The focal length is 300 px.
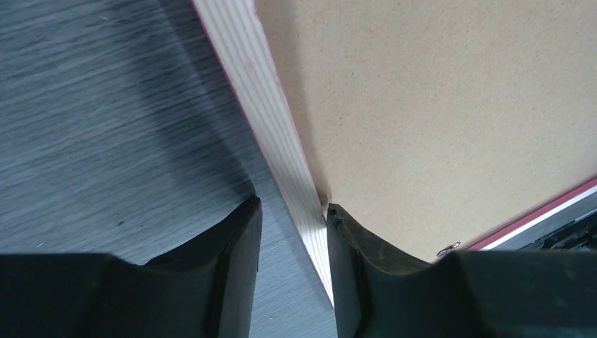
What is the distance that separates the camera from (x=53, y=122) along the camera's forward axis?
3.70 inches

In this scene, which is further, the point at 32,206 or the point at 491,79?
the point at 491,79

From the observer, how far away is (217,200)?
0.458ft

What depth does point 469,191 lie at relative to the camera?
0.686ft

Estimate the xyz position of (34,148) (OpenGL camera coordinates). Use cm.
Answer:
(-8.5, 0.7, -9.7)

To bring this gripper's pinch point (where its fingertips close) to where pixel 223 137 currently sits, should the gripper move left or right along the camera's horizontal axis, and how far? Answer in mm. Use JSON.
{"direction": "left", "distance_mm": 27}

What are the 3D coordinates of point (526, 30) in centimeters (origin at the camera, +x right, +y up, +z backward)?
(10.3, 6.3, -13.6)

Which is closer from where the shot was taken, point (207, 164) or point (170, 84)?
point (170, 84)

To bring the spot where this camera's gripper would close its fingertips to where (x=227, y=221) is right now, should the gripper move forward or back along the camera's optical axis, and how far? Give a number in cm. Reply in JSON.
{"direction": "back", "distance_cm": 4.0}

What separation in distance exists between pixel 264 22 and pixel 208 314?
0.274 ft

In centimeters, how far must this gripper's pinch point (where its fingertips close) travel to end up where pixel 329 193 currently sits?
2.2

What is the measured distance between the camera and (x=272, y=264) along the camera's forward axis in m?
0.190

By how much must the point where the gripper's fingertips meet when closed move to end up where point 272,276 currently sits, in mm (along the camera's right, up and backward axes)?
(-14, -51, -49)

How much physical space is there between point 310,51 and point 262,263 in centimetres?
12.9

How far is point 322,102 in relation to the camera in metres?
0.122

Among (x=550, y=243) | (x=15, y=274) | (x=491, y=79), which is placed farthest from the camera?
(x=550, y=243)

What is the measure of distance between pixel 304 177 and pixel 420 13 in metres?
0.080

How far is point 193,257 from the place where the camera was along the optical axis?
7.6 centimetres

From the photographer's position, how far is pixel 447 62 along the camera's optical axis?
0.131 metres

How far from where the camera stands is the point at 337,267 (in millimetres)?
103

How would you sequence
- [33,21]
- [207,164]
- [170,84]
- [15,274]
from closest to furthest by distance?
[15,274]
[33,21]
[170,84]
[207,164]

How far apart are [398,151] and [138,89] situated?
4.73 inches

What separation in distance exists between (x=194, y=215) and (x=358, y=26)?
10.6cm

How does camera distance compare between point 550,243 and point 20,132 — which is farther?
point 550,243

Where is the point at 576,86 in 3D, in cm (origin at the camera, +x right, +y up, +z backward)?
(16.4, 4.9, -17.7)

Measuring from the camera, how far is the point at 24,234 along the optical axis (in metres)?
0.114

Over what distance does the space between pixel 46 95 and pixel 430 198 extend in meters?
0.197
